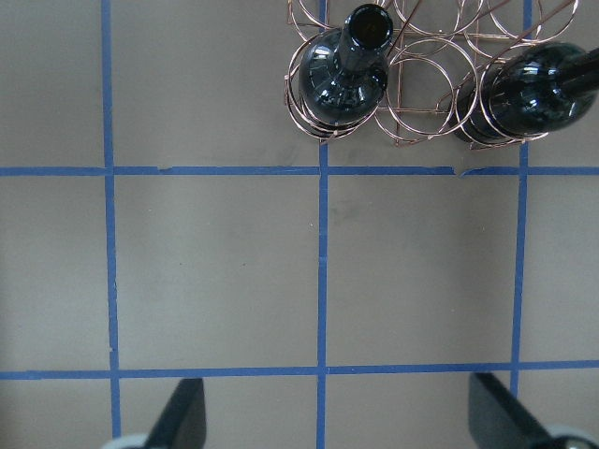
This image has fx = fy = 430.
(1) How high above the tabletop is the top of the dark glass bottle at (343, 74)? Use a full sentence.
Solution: Measured up from the tabletop, the highest point of the dark glass bottle at (343, 74) is at 10.0 in.
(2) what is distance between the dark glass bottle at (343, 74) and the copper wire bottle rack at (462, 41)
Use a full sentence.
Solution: The segment joining the dark glass bottle at (343, 74) and the copper wire bottle rack at (462, 41) has a length of 10.3 in.
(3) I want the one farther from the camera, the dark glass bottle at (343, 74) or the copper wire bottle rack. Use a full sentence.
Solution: Of the dark glass bottle at (343, 74) and the copper wire bottle rack, the more remote from the camera is the copper wire bottle rack.
